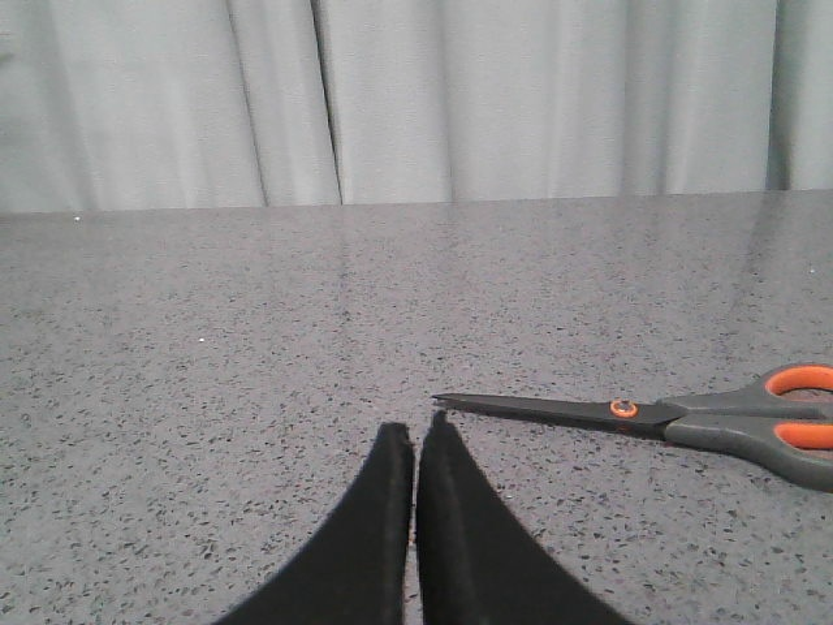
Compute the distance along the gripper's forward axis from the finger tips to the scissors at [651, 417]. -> 13.2 centimeters
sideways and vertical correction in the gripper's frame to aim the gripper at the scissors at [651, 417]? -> 9.9 centimeters right / 7.2 centimeters down
